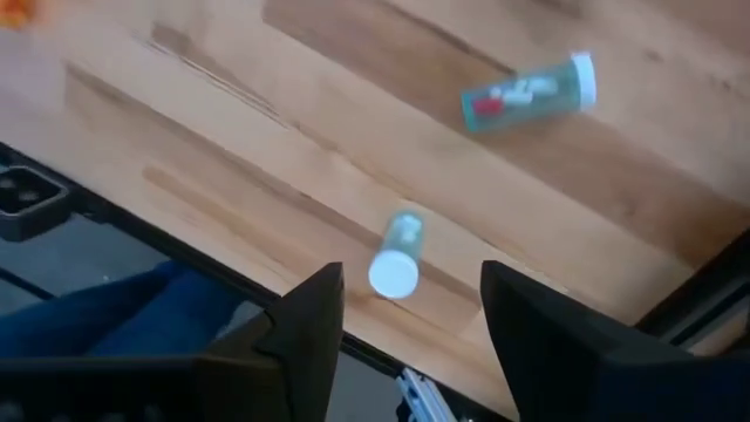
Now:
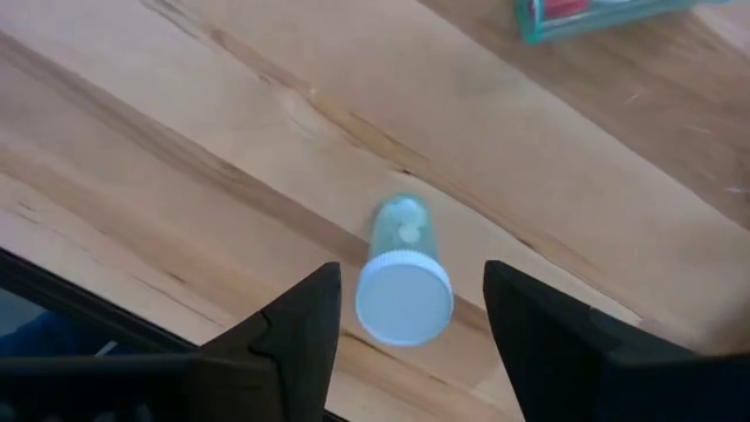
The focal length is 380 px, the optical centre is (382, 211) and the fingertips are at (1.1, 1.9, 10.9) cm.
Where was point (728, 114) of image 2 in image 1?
[608, 163]
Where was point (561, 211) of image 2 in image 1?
[508, 222]
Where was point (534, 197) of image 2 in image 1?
[490, 214]
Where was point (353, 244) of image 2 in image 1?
[377, 240]
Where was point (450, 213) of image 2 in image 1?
[437, 222]
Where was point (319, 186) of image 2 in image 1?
[357, 207]
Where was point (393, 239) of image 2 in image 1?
[398, 239]
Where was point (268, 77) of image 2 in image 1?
[327, 148]
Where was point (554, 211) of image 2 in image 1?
[504, 222]
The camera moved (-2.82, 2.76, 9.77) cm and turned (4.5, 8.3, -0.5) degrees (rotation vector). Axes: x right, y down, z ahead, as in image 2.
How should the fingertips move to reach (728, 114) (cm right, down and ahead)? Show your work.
In image 1: (608, 163)
Lens distortion: small
With the camera's turn undone = (608, 163) rotated by (-4.5, -8.3, 0.5) degrees = (538, 197)
Parallax in x = 538 - 728 = -190 px
Pixels from centre = 538 - 382 = 156 px
Depth = (focal length × move right - pixels from centre × move ahead) / parallax = (380 × (-2.82) - 156 × 9.77) / (-190) = (-1071.6 - 1524.12) / (-190) = -2595.72 / (-190) = 13.7 cm
Right of the camera ≈ 12.7 cm
Down from the camera ≈ -3.5 cm
Offset = (right, down, depth) - fingertips = (12.7, -3.5, 13.7) - (1.1, 1.9, 10.9) = (11.6, -5.4, 2.8) cm
Between the fingers? no
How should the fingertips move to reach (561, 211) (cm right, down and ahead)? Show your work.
In image 1: (508, 222)
Lens distortion: small
With the camera's turn undone = (508, 222) rotated by (-4.5, -8.3, 0.5) degrees = (450, 252)
Parallax in x = 450 - 561 = -111 px
Pixels from centre = 450 - 382 = 68 px
Depth = (focal length × move right - pixels from centre × move ahead) / parallax = (380 × (-2.82) - 68 × 9.77) / (-111) = (-1071.6 - 664.36) / (-111) = -1735.96 / (-111) = 15.6 cm
Right of the camera = (x - centre x) × depth / focal length = (561 - 382) × 15.6 / 380 = 7.3 cm
Down from the camera = (y - centre y) × depth / focal length = (211 - 211) × 15.6 / 380 = 0.0 cm
Offset = (right, down, depth) - fingertips = (7.3, 0.0, 15.6) - (1.1, 1.9, 10.9) = (6.2, -1.9, 4.7) cm
Between the fingers? no
